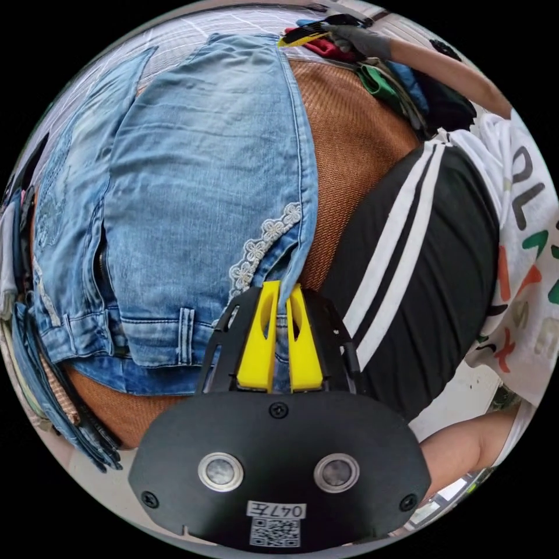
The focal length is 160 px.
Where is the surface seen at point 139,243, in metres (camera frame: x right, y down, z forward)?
(-0.242, -0.069, 0.209)

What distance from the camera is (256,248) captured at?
27.5 cm

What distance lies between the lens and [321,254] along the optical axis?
0.31 m

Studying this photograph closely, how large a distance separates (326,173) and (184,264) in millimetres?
339

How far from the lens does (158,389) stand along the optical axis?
9.26 inches

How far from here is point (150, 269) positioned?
0.22 m

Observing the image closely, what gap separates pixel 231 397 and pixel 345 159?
0.47 metres

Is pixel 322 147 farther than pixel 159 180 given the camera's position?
Yes

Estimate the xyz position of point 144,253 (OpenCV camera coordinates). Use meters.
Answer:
(-0.232, -0.052, 0.213)

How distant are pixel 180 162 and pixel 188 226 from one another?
13.3 cm

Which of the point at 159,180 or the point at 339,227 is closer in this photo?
the point at 159,180

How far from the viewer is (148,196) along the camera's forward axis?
0.20 metres

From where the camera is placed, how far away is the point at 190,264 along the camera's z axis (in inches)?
9.63

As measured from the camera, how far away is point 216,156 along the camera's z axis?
0.764 ft

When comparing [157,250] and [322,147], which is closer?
[157,250]

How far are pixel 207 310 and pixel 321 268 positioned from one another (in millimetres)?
220

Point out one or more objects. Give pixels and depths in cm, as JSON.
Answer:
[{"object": "blue jeans", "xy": [198, 191], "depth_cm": 23.4}]

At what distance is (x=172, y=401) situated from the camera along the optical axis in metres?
0.28
